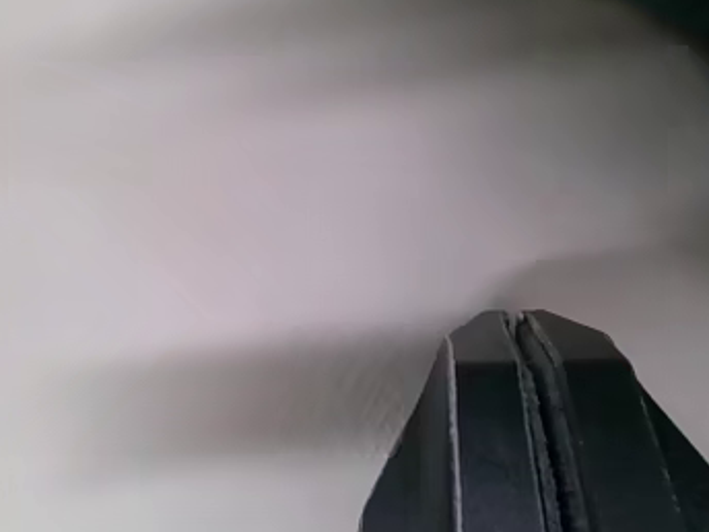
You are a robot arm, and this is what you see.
**Question:** Range to the point at (693,248), in centimetres? No need to be exact. Return JSON.
**Answer:** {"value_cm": 9}

**Question:** Camera-to-point at (314,392) range, in centimetres? No need to be exact. Return JSON.
**Answer:** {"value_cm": 10}

**Question:** closer to camera: the point at (621,526) or the point at (194,345)? Return JSON.
**Answer:** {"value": "point at (621,526)"}

**Question:** Where along the depth axis is the point at (306,353), counting from the camera, in centimetres? No need to be exact. Return JSON.
**Answer:** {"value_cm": 10}

